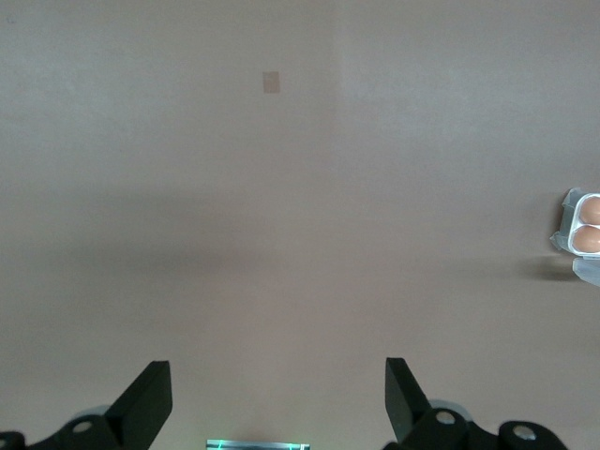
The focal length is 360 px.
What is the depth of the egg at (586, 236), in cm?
55.4
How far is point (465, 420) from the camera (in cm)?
10.2
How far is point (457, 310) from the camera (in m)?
0.625
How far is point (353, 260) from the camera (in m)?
0.601
